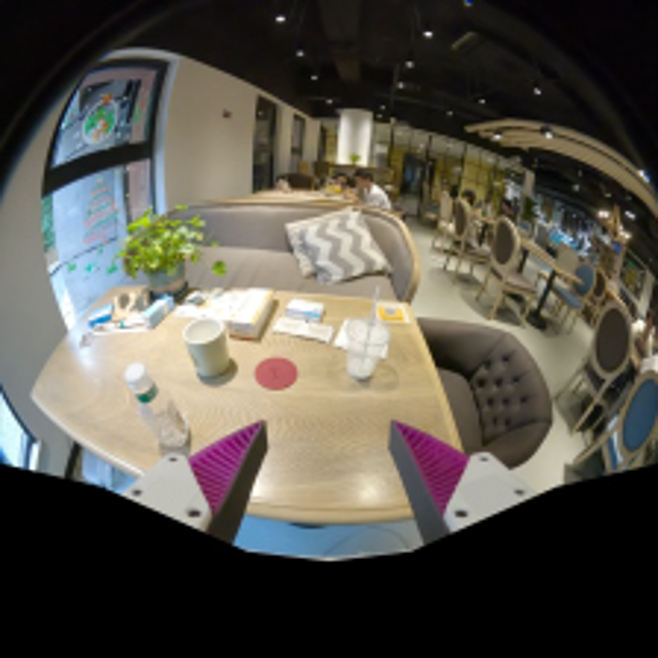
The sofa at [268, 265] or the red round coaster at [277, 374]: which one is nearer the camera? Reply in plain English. It's the red round coaster.
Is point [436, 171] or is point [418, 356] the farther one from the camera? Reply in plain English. Point [436, 171] is farther.
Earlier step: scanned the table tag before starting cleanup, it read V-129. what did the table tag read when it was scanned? V-129
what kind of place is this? a cafe or restaurant
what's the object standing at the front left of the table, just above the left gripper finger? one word bottle
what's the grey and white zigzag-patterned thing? It's a throw pillow.
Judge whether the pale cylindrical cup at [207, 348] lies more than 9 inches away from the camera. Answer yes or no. yes
